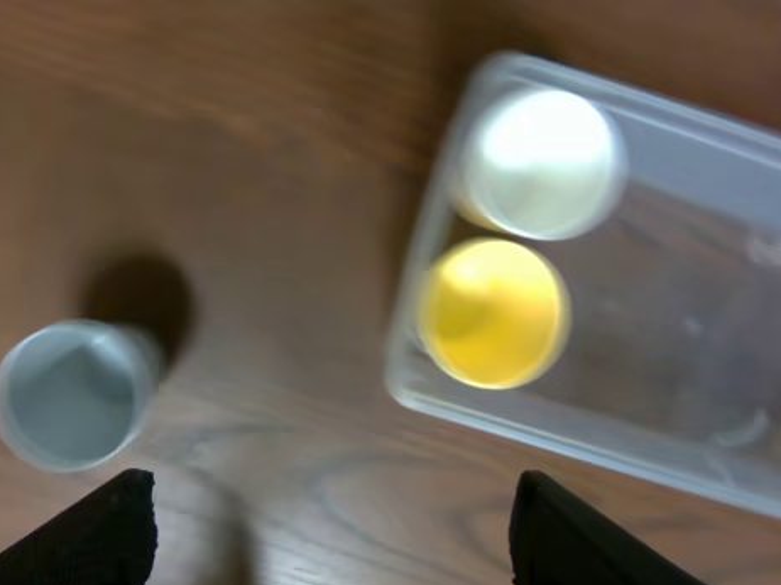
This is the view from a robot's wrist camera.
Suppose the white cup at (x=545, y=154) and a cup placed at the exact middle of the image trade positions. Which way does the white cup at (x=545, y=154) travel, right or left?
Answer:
left
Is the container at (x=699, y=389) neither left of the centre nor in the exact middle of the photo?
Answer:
yes
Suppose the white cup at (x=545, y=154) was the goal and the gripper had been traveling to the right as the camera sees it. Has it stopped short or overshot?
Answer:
stopped short
